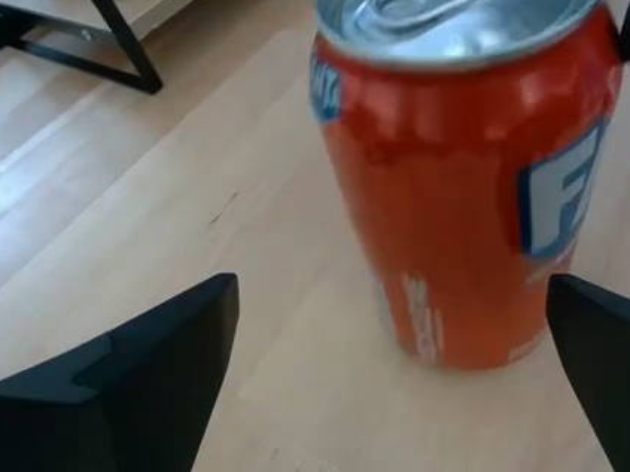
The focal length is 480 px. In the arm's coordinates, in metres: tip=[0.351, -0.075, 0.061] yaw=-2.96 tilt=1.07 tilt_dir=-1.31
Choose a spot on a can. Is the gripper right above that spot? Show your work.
Can: at (468, 64)
Spot straight below the gripper: (406, 400)
Gap right in the image ≈ 0.018 m
Gap up in the image ≈ 0.015 m
Image right, in the arm's axes = (cos(yaw), sin(yaw)) = (cos(-2.96), sin(-2.96)) = (-0.984, -0.181)
Image up, in the arm's axes = (-sin(yaw), cos(yaw)) = (0.181, -0.984)
Move = gap right × image right + gap up × image up = 0.018 × (-0.984, -0.181) + 0.015 × (0.181, -0.984) = (-0.015, -0.018) m
Goal = tip + move = (0.351, -0.075) + (-0.015, -0.018) = (0.336, -0.093) m
Distance to move = √((-0.015)² + (-0.018)²) = 0.023 m
Lined up (within 0.02 m)? 0.023 ≥ 0.02, so no
